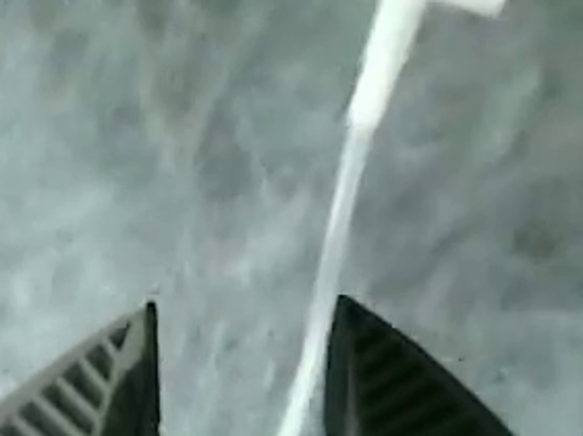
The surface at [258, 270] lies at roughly 14 centimeters from the camera.
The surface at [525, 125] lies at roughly 13 centimeters from the camera.
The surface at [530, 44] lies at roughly 13 centimeters from the camera.
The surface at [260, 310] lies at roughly 14 centimeters from the camera.
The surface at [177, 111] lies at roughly 13 centimeters from the camera.
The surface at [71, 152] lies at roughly 13 centimeters from the camera.
